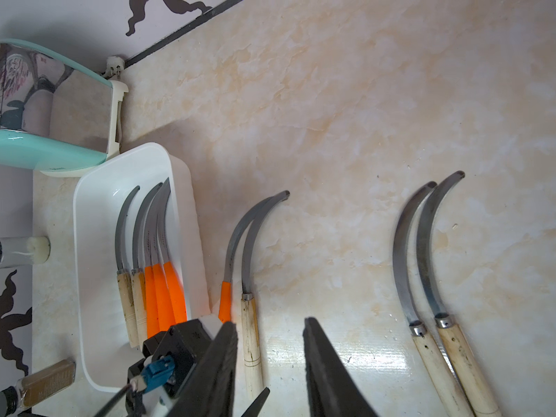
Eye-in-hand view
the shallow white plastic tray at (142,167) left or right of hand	left
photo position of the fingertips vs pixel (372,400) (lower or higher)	higher
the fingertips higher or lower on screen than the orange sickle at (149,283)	lower
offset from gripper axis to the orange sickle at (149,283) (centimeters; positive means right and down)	-22.8, 23.5
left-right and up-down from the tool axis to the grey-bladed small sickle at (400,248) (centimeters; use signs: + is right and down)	16.5, 9.6
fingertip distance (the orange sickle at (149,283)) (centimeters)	42.1
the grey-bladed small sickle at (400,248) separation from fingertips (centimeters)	26.3
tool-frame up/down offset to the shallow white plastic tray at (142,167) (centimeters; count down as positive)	5.5
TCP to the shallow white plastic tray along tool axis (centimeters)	35.5
